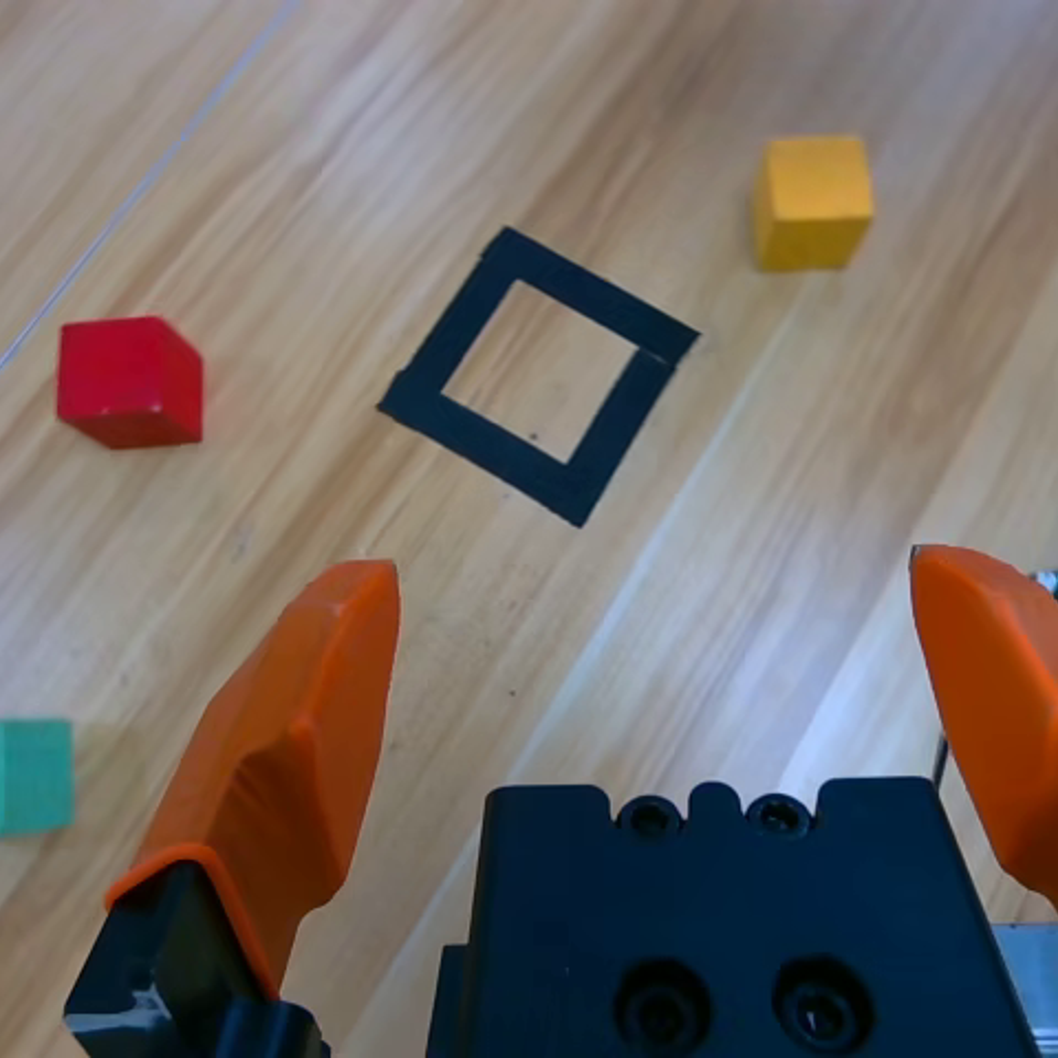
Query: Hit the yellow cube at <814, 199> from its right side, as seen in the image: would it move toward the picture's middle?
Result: yes
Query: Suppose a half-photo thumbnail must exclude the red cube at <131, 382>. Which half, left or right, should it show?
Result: right
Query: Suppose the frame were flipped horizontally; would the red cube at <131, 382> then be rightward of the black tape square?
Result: yes
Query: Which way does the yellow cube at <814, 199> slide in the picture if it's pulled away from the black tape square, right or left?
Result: right
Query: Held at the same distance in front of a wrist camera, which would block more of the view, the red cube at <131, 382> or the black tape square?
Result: the black tape square
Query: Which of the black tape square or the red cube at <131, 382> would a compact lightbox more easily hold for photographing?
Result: the red cube
